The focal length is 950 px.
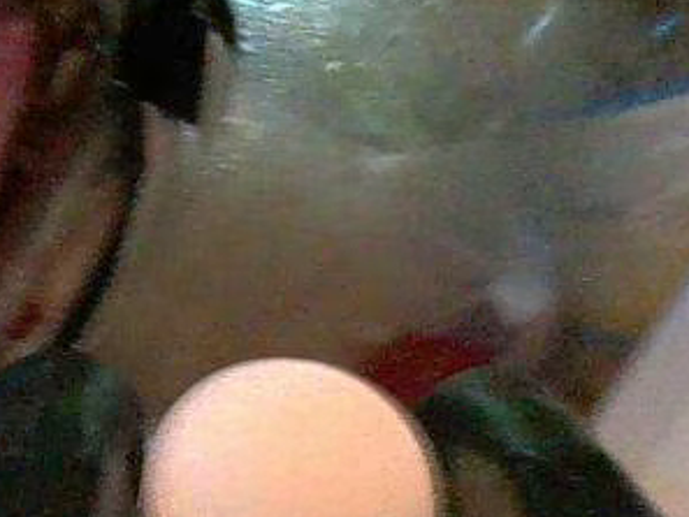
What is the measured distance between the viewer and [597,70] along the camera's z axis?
0.296 metres

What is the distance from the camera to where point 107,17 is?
1.083 feet

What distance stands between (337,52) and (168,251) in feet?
0.324

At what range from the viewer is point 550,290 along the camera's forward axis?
318 millimetres

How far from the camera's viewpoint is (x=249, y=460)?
0.282 feet

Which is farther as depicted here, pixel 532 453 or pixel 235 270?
pixel 235 270

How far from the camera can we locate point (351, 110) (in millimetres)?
360

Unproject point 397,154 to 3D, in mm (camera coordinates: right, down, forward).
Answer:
(18, -36, 347)

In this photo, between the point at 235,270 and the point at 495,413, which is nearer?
the point at 495,413

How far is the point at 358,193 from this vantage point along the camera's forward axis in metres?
0.356

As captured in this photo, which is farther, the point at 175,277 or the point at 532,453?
the point at 175,277

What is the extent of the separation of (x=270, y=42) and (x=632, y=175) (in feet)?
0.522

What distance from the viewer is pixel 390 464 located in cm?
8.9

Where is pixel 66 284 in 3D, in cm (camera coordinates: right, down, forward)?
(-10.0, 0.9, 33.3)

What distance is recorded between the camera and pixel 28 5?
0.315 m

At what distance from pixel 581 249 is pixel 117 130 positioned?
16.2 cm

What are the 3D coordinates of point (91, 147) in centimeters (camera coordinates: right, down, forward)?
(-8.9, -3.9, 32.9)

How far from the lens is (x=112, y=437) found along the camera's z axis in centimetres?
8.2

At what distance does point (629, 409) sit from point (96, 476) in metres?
0.112

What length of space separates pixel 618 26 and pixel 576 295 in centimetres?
8.1

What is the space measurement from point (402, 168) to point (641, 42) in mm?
90
